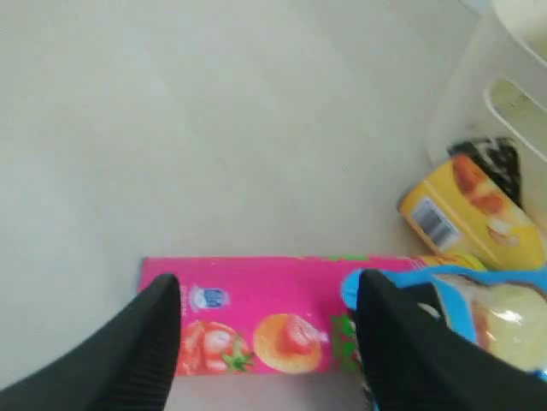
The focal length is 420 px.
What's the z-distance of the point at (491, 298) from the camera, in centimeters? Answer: about 20 cm
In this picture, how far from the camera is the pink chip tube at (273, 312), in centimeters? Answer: about 23 cm
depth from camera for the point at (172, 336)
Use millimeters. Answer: about 102 mm
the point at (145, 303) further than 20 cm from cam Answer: no
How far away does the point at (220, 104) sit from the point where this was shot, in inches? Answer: about 16 in
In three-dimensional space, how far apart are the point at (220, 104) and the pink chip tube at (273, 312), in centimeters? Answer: about 23 cm
